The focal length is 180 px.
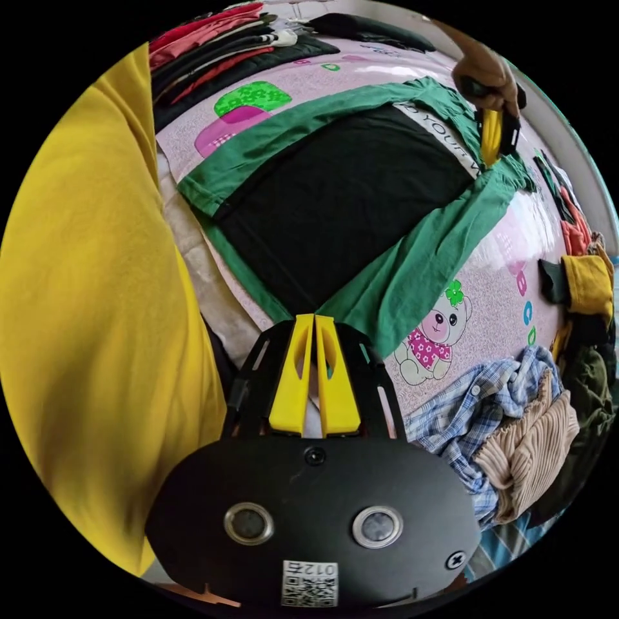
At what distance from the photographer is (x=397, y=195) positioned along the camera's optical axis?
0.19 meters

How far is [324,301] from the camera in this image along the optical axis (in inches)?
7.87

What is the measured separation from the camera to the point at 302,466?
41 mm

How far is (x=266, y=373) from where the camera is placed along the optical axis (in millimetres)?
77

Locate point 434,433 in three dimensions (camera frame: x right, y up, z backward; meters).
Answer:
(0.188, -0.181, -0.200)

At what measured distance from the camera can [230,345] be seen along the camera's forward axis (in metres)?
0.22

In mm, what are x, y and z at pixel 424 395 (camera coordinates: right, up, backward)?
(158, -112, -207)

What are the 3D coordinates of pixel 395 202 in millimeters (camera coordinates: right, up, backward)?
(110, 146, -193)

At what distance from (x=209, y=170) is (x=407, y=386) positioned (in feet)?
1.30

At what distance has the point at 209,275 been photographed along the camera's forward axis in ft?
0.68

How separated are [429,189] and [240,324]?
32.1 cm

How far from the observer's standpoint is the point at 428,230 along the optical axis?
0.611 feet

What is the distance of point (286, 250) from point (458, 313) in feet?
0.81

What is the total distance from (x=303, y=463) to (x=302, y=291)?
172 millimetres

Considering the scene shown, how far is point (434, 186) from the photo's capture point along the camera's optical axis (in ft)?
0.62

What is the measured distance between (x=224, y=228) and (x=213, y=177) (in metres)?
0.08

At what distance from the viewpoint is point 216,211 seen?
0.18 meters

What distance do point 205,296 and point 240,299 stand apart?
59 mm
